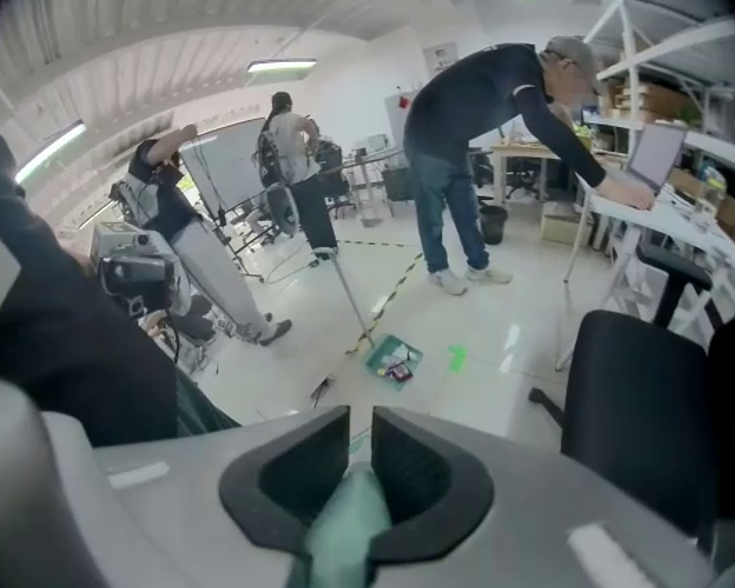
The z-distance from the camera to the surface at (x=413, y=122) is 76.5 centimeters.
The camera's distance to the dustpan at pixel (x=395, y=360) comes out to 102.0 centimeters.
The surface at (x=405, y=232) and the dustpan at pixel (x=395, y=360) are 149.5 centimeters apart.
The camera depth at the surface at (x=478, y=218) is 109.7 centimeters.
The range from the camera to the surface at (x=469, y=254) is 121.9 centimeters.
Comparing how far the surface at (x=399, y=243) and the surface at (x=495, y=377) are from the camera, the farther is the surface at (x=399, y=243).
